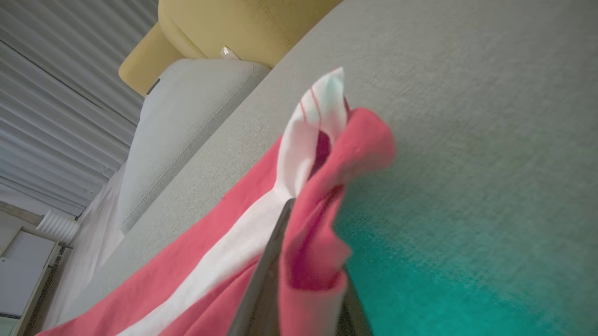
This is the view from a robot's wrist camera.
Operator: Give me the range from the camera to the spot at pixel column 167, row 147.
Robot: The camera is 55.1 cm from the spot at pixel column 167, row 147.
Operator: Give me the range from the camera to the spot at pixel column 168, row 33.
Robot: The camera is 164.5 cm from the spot at pixel column 168, row 33.
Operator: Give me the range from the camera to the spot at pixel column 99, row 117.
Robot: The camera is 291.7 cm from the spot at pixel column 99, row 117.
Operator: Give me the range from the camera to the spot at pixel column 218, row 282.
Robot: The camera is 10.4 cm from the spot at pixel column 218, row 282.
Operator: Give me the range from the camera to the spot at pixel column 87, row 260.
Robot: The camera is 181.3 cm from the spot at pixel column 87, row 260.
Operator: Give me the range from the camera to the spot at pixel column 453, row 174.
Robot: The camera is 10.3 cm from the spot at pixel column 453, row 174.
